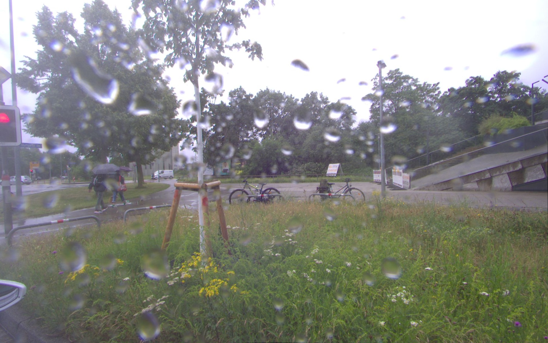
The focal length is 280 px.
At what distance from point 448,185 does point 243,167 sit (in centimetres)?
3234

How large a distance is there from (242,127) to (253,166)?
16271 mm

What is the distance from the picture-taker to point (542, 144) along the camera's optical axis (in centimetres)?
1425

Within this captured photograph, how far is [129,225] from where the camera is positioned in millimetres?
6273

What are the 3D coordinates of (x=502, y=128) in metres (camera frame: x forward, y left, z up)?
(16.63, -13.55, 2.75)

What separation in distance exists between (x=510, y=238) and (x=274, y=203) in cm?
603

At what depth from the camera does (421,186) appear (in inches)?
607

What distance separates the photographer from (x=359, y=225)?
6.05 meters

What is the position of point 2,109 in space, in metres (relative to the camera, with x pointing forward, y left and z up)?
(7.06, 6.86, 1.62)

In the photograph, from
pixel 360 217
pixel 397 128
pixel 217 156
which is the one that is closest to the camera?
pixel 360 217

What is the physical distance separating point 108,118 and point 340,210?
43.2 feet

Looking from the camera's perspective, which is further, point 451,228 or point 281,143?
point 281,143

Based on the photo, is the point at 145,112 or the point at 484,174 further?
the point at 145,112

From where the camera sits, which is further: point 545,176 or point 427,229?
point 545,176

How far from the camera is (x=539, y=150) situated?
44.1 feet

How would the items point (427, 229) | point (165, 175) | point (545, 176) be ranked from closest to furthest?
point (427, 229) < point (545, 176) < point (165, 175)

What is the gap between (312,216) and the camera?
6.58 metres

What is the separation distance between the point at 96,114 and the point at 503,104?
45087 mm

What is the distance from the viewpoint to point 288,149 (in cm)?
4619

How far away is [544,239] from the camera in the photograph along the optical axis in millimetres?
4336

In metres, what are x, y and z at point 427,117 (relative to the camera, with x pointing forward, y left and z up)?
(38.74, -21.16, 7.79)

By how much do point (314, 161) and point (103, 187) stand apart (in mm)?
36345

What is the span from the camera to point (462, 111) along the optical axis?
34.6 metres
